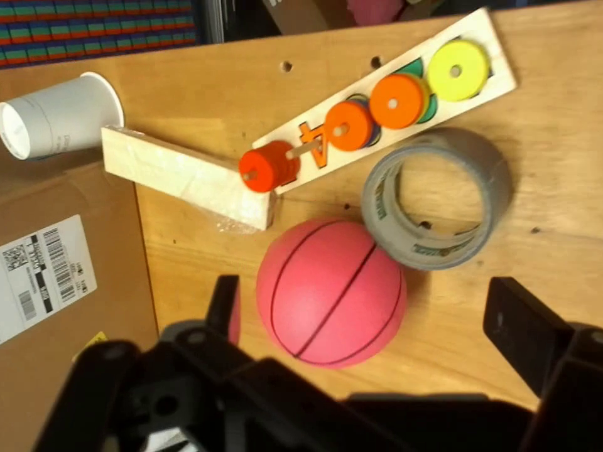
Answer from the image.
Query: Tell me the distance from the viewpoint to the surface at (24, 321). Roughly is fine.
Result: Approximately 47 centimeters.
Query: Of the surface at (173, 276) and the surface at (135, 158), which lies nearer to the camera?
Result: The surface at (135, 158).
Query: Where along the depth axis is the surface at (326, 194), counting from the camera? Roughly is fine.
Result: Approximately 42 centimeters.
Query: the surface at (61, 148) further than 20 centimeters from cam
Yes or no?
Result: Yes.
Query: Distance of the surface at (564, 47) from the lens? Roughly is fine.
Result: Approximately 28 centimeters.
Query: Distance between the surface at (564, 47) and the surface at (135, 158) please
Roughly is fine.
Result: Approximately 40 centimeters.
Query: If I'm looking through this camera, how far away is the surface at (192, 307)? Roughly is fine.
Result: Approximately 60 centimeters.
